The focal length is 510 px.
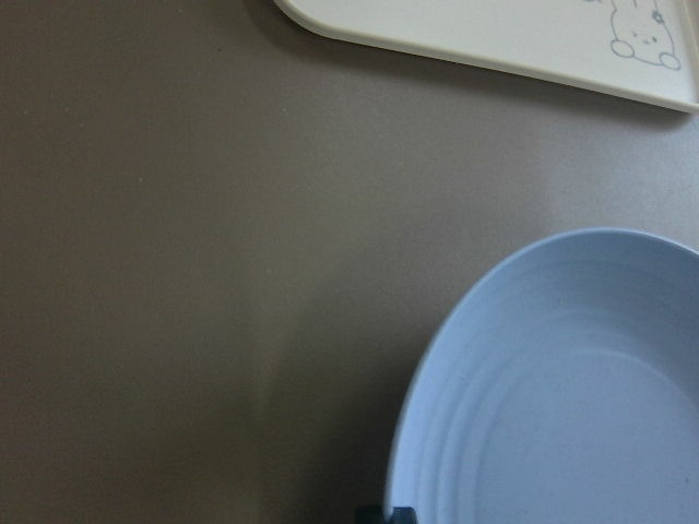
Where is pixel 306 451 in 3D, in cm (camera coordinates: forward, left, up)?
(18.9, 1.6, -6.9)

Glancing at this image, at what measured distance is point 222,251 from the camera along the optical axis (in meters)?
0.198

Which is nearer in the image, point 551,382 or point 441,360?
point 441,360

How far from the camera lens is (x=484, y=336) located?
188mm

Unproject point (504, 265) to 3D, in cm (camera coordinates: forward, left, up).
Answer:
(18.5, -5.6, 0.0)

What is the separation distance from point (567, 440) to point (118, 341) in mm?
174

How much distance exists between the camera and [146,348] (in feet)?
0.589

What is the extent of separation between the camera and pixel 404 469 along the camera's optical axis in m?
0.164

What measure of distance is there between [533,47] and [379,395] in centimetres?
21.2

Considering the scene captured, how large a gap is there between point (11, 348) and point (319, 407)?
0.107 metres

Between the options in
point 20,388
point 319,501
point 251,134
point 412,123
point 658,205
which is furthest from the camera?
point 658,205

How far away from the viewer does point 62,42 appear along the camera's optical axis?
197 millimetres

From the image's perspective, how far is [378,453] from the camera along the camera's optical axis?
0.652 feet

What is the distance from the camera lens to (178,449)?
0.175 meters

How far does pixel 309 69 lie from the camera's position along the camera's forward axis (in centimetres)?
23.2

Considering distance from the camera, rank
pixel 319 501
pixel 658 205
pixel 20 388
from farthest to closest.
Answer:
pixel 658 205 > pixel 319 501 > pixel 20 388

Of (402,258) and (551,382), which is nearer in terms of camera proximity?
(551,382)

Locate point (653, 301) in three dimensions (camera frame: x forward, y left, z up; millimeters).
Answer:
(213, -128, -15)

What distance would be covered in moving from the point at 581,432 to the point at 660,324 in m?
0.059

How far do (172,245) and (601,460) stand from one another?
189mm

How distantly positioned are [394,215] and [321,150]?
0.044 metres

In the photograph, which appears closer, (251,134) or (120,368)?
(120,368)

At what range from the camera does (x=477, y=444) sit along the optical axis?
0.189 metres
